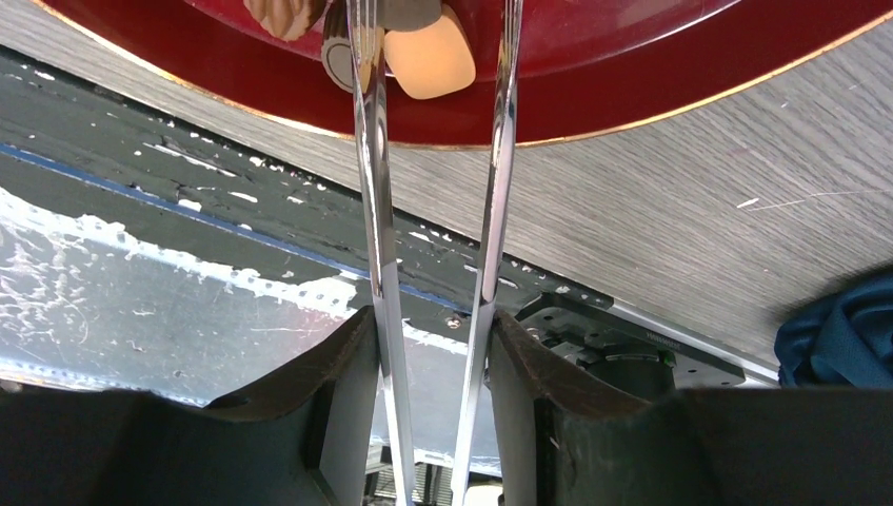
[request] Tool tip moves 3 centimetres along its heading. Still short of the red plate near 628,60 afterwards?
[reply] Yes
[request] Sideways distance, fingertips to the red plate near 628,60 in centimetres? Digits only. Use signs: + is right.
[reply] 6.3
